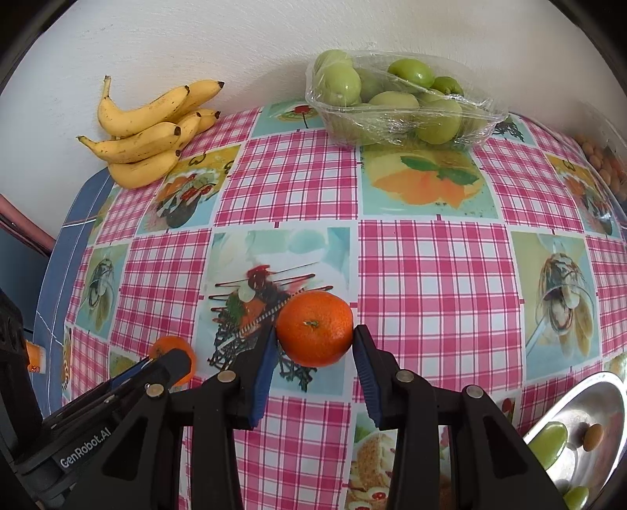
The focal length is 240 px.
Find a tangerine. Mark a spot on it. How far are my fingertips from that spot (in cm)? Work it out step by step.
Where the fingertips would meet: pixel (314, 336), depth ≈ 12.9 cm
Tangerine: pixel (314, 325), depth ≈ 10.8 cm
Forward = object depth - fingertip depth = 10.8 - 12.9 = -2.1 cm
Right of the fingertips ≈ 0.0 cm
Down from the fingertips ≈ -1.1 cm
Straight-line distance = √(forward² + right² + down²) = √((-2.1)² + 0.0² + (-1.1)²) = 2.4 cm
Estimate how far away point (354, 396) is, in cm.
13.1
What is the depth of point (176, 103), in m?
0.21
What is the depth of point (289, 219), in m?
0.18
